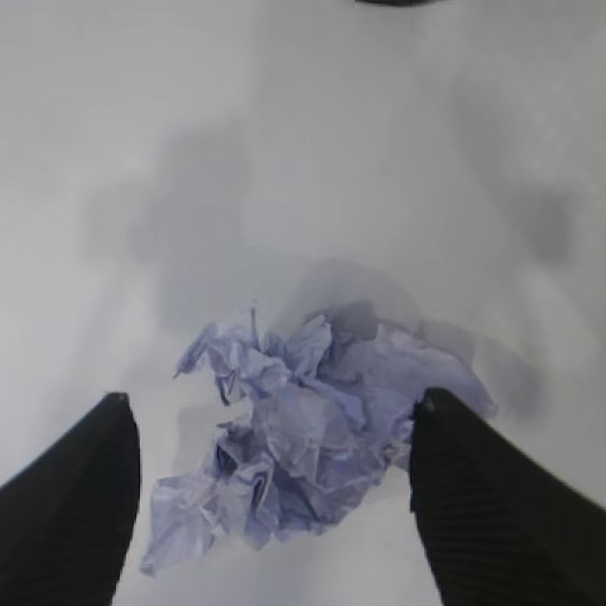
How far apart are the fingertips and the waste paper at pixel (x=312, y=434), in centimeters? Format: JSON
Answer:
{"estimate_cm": 3.6}
